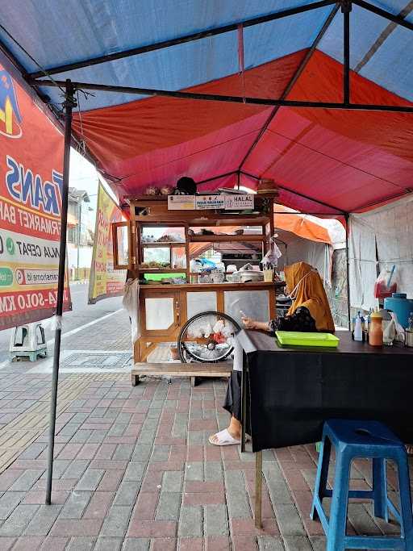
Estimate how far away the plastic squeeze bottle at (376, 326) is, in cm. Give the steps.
Endpoints: (375, 311), (375, 346)
True span ≈ 24.1 cm
Span in pixels = 346 - 311 = 35 px
Focal length ≈ 330 px
Distance from the camera = focal length × true span / span in pixels = 330 × 24.1 / 35 = 227.2 cm
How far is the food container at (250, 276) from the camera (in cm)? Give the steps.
Endpoints: (239, 277), (263, 275)
True span ≈ 34.4 cm
Span in pixels = √((263 - 239)² + (277 - 275)²) = 24 px
Distance from the camera = focal length × true span / span in pixels = 330 × 34.4 / 24 = 473.0 cm
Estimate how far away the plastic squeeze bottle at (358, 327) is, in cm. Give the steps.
Endpoints: (358, 312), (358, 341)
True span ≈ 20.9 cm
Span in pixels = 341 - 312 = 29 px
Distance from the camera = focal length × true span / span in pixels = 330 × 20.9 / 29 = 237.8 cm
